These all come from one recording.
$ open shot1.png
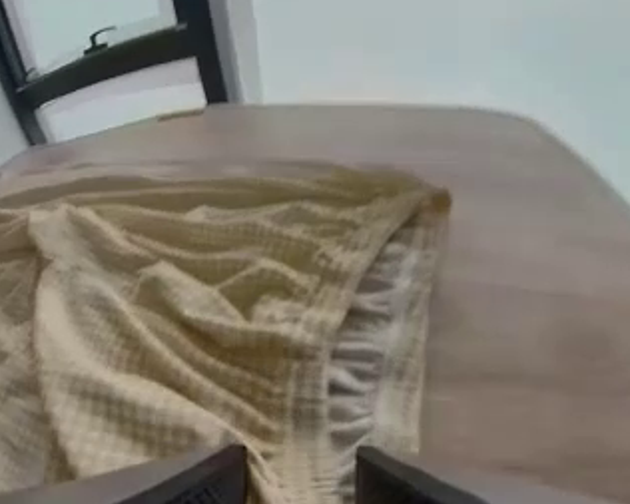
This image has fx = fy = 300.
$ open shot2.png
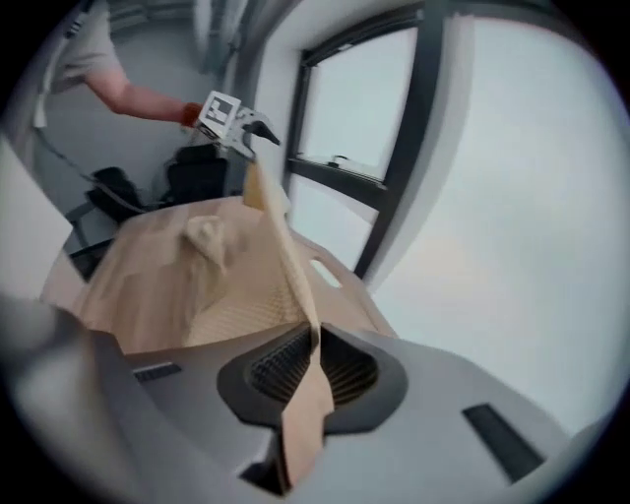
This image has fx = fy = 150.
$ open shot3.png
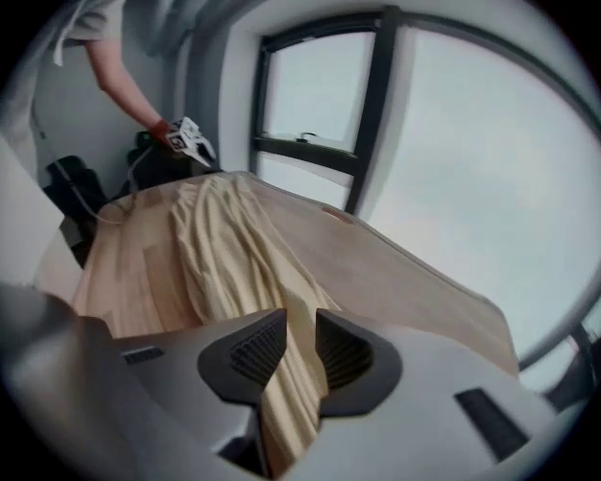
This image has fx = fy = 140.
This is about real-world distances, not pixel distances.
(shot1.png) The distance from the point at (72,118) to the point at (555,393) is 151.2 cm.
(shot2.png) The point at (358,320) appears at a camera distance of 27.5 cm.
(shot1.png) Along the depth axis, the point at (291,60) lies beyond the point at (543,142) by 42.2 cm.
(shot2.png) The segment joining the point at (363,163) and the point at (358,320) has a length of 67.8 cm.
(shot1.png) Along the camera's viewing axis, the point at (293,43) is 78.4 cm out.
